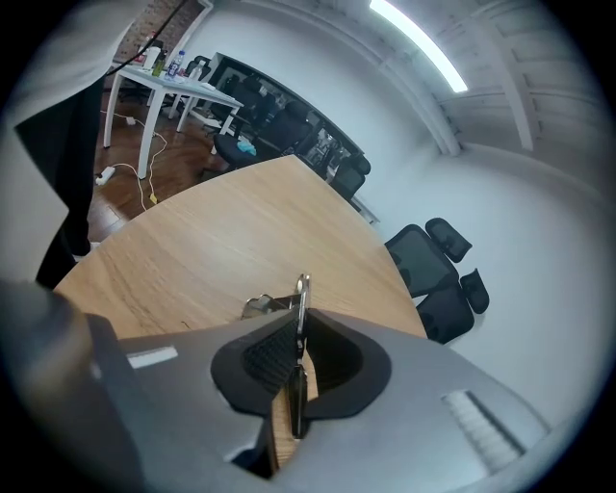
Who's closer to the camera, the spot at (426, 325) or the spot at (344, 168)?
spot at (426, 325)
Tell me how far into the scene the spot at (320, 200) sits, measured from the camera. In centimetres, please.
45.3
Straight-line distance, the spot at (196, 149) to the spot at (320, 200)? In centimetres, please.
187.7
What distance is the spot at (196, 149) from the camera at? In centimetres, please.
128.2
